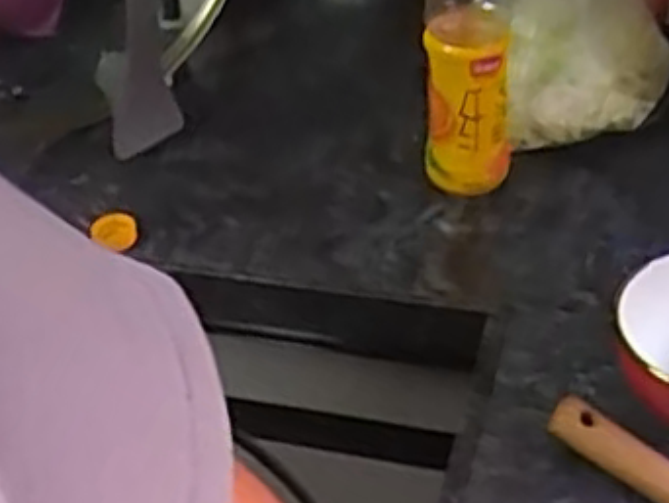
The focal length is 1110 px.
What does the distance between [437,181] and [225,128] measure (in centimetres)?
20.7

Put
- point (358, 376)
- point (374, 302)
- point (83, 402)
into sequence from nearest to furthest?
point (83, 402) < point (374, 302) < point (358, 376)

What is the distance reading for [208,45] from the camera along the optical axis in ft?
3.539

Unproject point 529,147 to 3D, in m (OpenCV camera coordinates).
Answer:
(0.158, -0.084, 0.888)

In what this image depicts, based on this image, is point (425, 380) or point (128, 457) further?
point (425, 380)

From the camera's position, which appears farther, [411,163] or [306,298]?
[411,163]

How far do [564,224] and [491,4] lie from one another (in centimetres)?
17.0

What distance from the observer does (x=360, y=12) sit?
3.540 feet

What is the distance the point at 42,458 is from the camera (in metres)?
0.236

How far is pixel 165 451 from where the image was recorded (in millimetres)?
274

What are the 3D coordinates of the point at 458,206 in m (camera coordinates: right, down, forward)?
(0.093, -0.034, 0.826)

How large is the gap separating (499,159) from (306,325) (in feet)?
0.620

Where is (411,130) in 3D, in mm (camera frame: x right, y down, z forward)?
(65, -102, 922)

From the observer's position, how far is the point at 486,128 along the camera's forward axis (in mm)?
804

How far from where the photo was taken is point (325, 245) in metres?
0.798

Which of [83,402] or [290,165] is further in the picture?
[290,165]

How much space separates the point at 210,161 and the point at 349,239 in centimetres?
16.7

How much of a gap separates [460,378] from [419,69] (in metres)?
0.288

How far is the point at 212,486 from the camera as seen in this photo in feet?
0.946

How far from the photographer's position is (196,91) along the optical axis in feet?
3.254

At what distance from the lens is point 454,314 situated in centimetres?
73.2

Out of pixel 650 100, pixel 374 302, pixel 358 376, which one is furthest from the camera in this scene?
pixel 650 100
